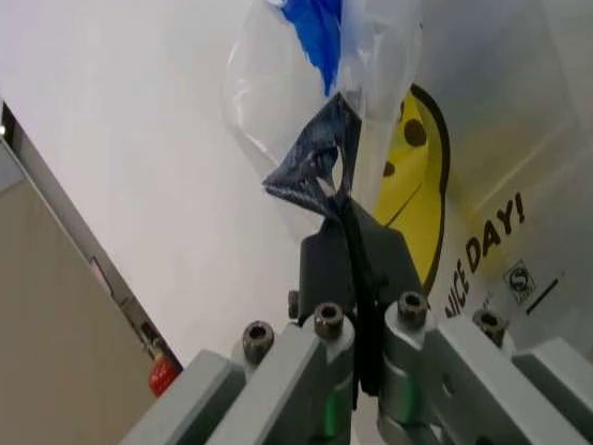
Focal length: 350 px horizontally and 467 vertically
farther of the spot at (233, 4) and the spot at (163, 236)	The spot at (163, 236).
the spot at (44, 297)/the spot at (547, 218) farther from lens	The spot at (44, 297).
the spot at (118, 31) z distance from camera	54.1 cm.
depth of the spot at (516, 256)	32.7 cm.
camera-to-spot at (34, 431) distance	164.0 cm.
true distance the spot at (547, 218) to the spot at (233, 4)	39.1 cm.
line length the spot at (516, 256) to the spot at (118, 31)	58.8 cm.
